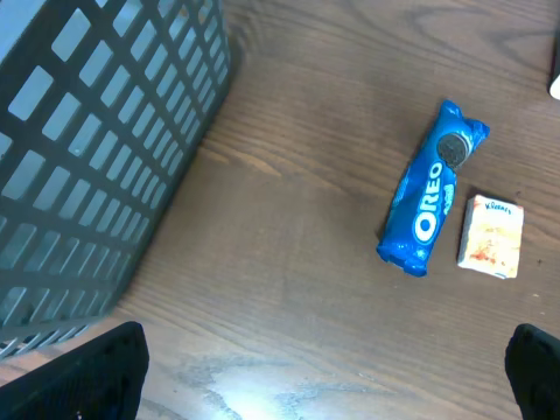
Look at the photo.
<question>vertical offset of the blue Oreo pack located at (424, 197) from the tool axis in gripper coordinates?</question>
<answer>The gripper should go 9 centimeters down.</answer>
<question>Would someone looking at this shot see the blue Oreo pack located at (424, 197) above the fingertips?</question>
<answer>Yes.</answer>
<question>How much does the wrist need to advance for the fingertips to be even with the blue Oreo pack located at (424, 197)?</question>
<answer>28 centimeters from the fingertips.</answer>
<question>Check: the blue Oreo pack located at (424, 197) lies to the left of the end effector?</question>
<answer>no</answer>
